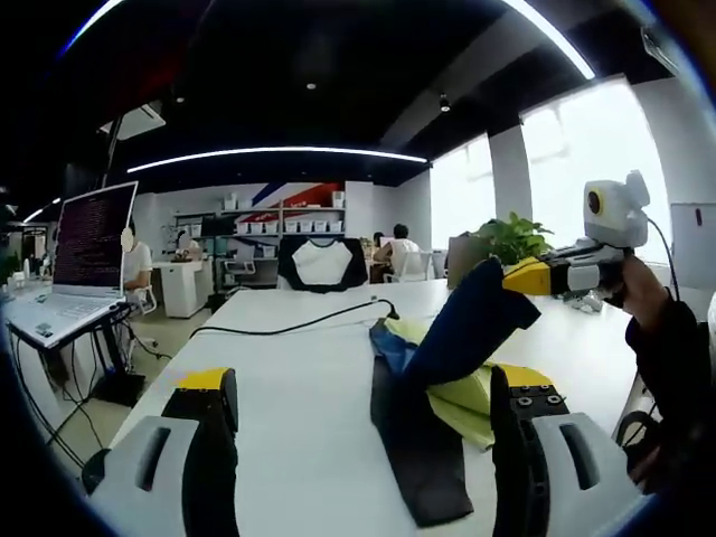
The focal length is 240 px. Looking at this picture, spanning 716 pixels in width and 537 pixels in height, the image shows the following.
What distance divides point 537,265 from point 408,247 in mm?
2855

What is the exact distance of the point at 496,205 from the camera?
2.764m

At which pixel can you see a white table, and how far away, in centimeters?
[302,382], 32.4 centimeters

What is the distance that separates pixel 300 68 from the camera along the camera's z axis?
1.782 meters

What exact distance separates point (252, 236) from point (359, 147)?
2.927 meters

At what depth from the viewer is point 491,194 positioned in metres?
2.891

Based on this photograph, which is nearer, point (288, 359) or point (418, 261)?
point (288, 359)

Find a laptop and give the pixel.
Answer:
(84, 257)

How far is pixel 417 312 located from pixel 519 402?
26.30 inches

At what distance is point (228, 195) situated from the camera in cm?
441.0

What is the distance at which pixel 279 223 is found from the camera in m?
4.831

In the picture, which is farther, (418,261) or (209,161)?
(209,161)

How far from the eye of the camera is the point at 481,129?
2766 mm

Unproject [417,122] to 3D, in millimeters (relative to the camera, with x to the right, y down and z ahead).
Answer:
(761, -2085, 2908)

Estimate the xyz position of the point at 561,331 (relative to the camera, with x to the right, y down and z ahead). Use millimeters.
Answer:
(505, 170, 434)

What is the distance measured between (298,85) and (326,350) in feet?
9.594

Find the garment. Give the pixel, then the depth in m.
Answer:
(448,369), 0.245 m

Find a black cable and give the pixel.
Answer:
(297, 326)

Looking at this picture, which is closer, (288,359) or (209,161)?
(288,359)

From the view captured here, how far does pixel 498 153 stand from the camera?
2570 mm

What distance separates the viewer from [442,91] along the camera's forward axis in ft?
6.738
